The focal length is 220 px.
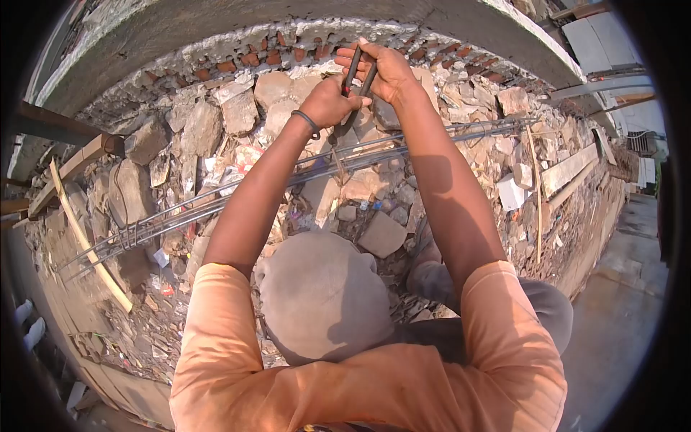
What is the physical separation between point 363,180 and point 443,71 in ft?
1.506

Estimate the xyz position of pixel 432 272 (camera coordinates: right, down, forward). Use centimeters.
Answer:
(21.4, 13.7, 45.5)

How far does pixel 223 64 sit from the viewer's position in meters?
0.406

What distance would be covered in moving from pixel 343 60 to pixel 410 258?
53.8 cm

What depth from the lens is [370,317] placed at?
221 mm

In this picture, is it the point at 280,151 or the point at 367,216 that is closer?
the point at 280,151

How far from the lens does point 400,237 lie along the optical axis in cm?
57.2

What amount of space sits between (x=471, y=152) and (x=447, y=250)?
1.635 feet

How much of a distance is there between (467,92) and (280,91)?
59.4cm

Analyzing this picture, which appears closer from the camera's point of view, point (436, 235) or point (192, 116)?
point (436, 235)

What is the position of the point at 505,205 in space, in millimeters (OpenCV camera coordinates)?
(598, -22, 621)

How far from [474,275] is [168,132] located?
760 mm

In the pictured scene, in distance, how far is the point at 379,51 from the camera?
0.260 metres

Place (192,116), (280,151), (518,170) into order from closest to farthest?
(280,151)
(192,116)
(518,170)

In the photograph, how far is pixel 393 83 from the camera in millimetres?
276

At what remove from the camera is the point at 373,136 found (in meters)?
0.536

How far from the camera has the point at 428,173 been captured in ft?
0.906

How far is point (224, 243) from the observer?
0.834 ft

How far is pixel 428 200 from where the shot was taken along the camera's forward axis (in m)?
0.285

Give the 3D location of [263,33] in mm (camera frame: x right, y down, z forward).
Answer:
(-152, -364, 320)

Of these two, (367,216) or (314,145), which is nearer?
(314,145)

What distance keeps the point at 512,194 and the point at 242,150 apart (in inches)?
33.32

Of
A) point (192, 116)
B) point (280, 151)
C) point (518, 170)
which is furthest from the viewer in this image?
point (518, 170)
